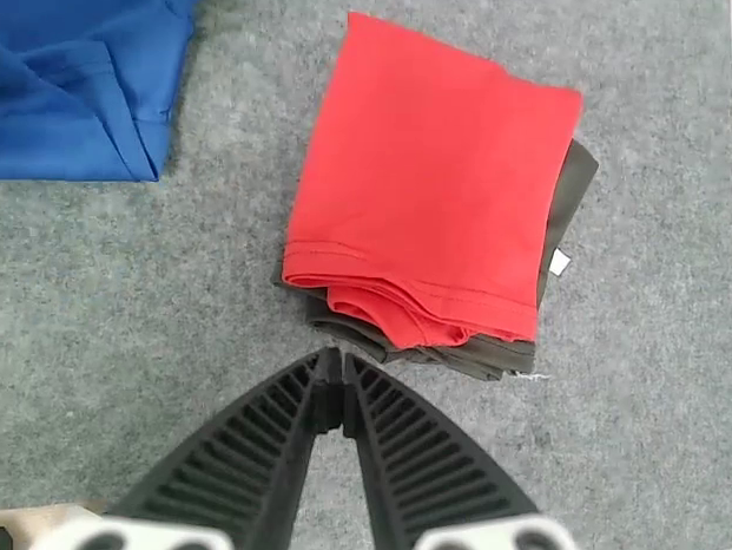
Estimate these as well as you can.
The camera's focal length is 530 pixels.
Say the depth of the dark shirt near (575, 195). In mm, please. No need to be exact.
332

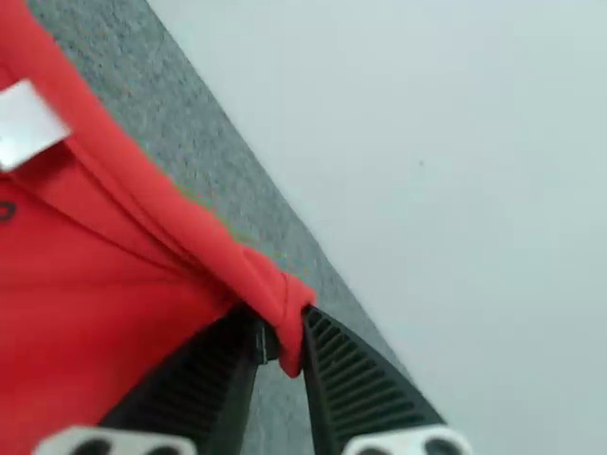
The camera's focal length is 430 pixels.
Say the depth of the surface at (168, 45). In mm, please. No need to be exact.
337

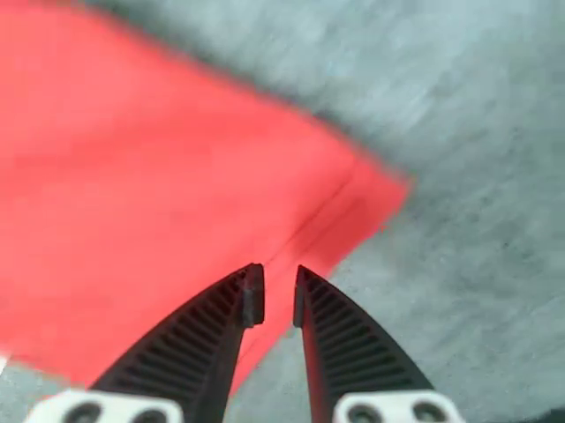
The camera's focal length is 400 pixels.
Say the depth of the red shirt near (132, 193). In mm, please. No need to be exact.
141

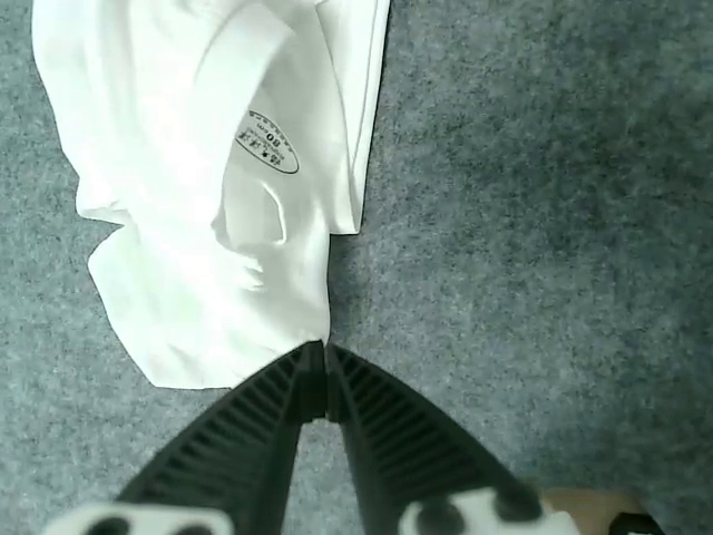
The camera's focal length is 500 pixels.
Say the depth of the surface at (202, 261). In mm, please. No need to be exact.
171

